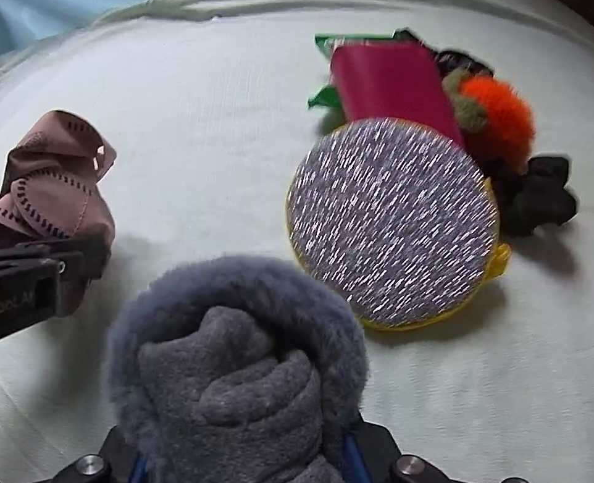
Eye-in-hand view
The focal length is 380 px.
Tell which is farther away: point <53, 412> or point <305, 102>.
point <305, 102>
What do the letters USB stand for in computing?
Universal Serial Bus
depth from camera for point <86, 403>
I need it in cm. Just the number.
14.7
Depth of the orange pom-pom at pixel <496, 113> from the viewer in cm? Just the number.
21.8
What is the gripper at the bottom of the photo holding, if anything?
It seems to be holding a bunched-up piece of soft, fuzzy grey fabric.
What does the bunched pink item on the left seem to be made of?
Soft fabric
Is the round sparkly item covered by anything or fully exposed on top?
Fully exposed on top
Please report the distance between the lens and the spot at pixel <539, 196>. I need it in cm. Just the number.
19.8
